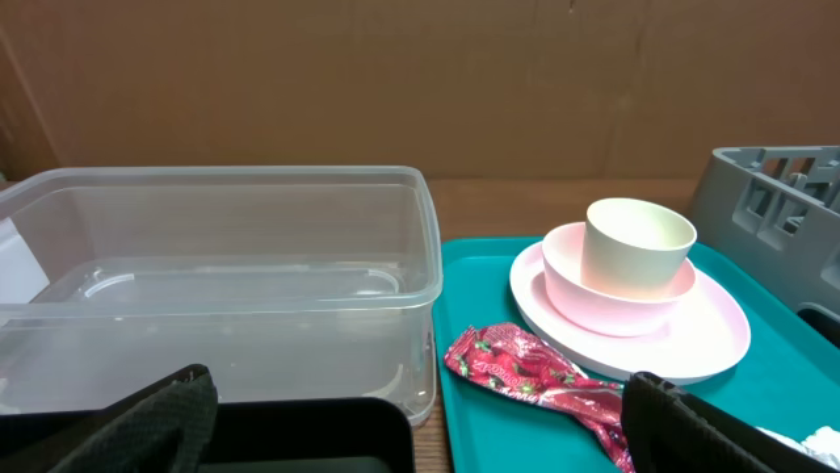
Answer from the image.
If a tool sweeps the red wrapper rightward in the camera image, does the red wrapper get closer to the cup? Yes.
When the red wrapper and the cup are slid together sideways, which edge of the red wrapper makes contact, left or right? Right.
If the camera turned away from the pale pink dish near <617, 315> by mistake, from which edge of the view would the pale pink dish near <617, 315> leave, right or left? Right.
